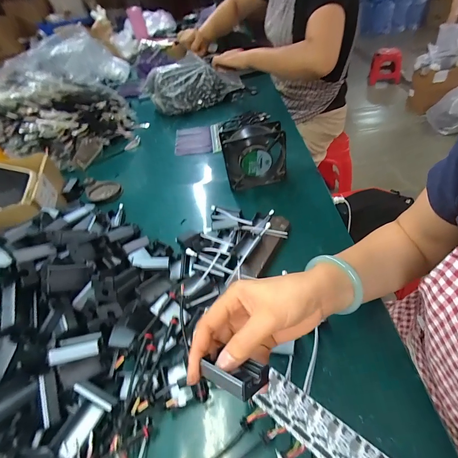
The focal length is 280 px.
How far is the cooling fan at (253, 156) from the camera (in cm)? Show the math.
Edges: (223, 157), (286, 143)
True span: about 12.8 cm
Span in the image = sqrt((286 - 223)^2 + (157 - 143)^2) = 65 px
Depth = focal length * true span / span in the image = 280 * 12.8 / 65 = 55.1 cm
